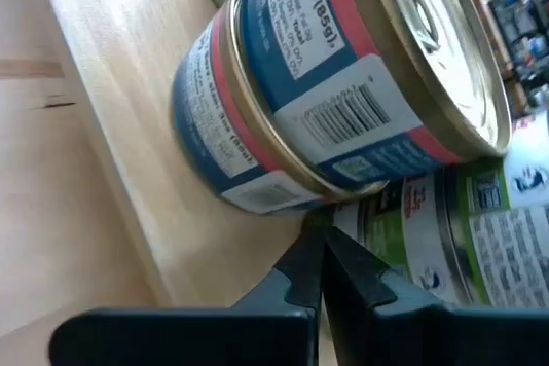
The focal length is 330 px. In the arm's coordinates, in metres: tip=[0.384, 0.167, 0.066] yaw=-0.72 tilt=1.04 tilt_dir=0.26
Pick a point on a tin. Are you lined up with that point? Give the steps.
Tin: pixel (371, 112)
Spot straight below the gripper: (240, 264)
Offset right in the image ≈ -0.012 m (measured parallel to the ground, though from here the point appears right of the landing spot)
Offset up in the image ≈ 0.028 m
Image right, in the arm's axes = (cos(yaw), sin(yaw)) = (cos(-0.72), sin(-0.72)) = (0.752, -0.659)
Image up, in the arm's axes = (-sin(yaw), cos(yaw)) = (0.659, 0.752)
Move = offset right × image right + offset up × image up = -0.012 × (0.752, -0.659) + 0.028 × (0.659, 0.752) = (0.009, 0.029) m
Goal = tip + move = (0.384, 0.167) + (0.009, 0.029) = (0.393, 0.196) m
Distance to move = √(0.009² + 0.029²) = 0.030 m
Lined up (within 0.02 m)? 0.030 ≥ 0.02, so no
